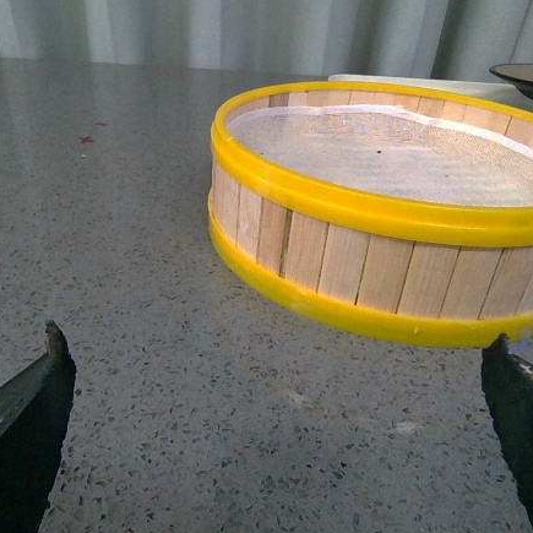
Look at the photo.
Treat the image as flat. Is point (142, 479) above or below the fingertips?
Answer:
Below
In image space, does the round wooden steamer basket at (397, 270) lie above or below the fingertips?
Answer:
Above
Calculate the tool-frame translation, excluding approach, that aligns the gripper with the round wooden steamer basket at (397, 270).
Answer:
Right 61 millimetres, down 36 millimetres
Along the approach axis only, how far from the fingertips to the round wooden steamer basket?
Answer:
95 millimetres
